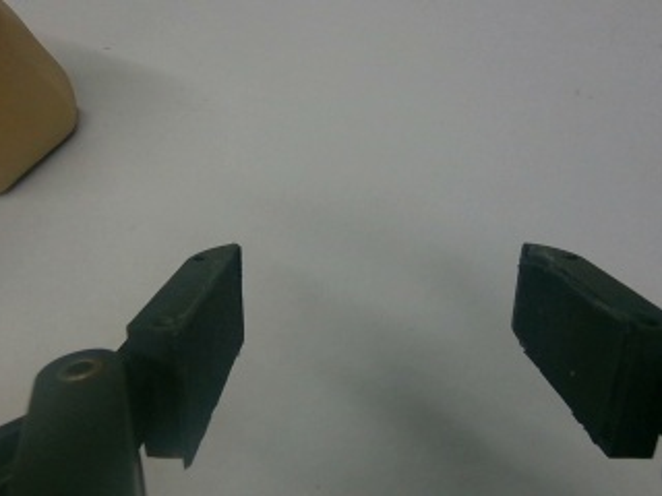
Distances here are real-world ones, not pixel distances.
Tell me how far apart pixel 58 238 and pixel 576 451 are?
19.1 cm

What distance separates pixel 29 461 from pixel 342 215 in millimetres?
129

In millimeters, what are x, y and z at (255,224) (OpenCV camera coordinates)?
(-28, -9, 170)

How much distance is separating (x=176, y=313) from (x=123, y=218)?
12.3cm

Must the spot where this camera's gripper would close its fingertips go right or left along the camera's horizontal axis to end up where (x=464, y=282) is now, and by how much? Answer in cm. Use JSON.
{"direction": "right", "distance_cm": 3.4}

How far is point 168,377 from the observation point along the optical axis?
6.8 cm

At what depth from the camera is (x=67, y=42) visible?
9.76 inches

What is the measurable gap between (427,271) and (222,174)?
92 millimetres

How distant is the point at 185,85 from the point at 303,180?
87mm

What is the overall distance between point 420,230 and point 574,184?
0.197 feet

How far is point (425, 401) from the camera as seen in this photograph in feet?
0.430

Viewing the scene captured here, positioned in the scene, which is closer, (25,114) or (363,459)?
(363,459)

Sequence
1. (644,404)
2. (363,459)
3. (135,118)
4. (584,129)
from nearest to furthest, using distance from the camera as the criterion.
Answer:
(644,404), (363,459), (584,129), (135,118)

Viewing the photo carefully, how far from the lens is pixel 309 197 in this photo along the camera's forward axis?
174 mm

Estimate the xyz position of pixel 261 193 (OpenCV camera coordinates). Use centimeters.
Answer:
(-2.7, -2.2, 17.8)

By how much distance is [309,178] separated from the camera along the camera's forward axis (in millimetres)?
179

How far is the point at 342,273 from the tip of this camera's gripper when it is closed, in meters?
0.044

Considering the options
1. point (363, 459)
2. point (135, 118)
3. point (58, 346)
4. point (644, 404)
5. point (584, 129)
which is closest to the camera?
point (644, 404)

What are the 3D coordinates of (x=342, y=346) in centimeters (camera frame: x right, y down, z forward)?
(0.4, 3.1, 14.2)

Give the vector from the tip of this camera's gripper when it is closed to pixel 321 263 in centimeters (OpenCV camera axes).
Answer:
(-1.4, -0.1, 4.6)

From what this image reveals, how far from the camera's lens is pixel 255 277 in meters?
0.158

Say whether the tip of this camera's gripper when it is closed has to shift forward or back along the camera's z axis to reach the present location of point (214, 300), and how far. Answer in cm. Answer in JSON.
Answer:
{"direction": "back", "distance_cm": 3.0}

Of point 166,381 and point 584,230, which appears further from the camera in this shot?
point 584,230

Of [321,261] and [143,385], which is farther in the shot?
[321,261]

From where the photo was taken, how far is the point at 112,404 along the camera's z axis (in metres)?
0.059

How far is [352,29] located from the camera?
226 mm

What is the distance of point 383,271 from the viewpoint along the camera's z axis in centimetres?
15.4
